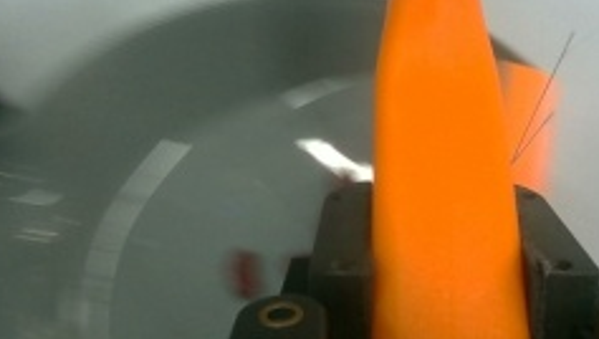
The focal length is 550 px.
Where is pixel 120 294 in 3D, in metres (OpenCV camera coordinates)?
(-0.056, 0.040, 0.182)

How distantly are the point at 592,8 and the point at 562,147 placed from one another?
60 mm

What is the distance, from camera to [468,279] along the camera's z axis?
7.8 centimetres

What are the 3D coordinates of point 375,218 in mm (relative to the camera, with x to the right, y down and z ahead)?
(12, 8, 89)

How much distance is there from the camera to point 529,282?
76 mm

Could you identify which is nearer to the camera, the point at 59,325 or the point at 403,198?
the point at 403,198

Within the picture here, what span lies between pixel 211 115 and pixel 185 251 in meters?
0.049

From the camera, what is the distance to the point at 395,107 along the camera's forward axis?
9.4 centimetres

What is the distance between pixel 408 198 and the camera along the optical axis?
0.085m

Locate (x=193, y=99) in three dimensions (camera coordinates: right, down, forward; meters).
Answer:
(-0.035, -0.023, 0.193)

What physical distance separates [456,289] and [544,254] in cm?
1.4

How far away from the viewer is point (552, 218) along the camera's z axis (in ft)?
0.286

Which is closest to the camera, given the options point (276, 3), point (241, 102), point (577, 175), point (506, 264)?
point (506, 264)

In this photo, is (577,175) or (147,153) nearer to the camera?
(577,175)

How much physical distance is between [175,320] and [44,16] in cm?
16.1

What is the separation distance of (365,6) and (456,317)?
0.131 m

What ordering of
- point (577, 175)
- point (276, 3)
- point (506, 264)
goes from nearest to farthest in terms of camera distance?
point (506, 264), point (577, 175), point (276, 3)

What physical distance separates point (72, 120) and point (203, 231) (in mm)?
52

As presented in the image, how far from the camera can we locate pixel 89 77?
175 mm

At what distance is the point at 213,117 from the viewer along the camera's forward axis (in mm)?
203

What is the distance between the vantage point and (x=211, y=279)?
176 mm

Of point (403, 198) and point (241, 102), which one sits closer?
point (403, 198)

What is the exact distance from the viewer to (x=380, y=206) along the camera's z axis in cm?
8.8
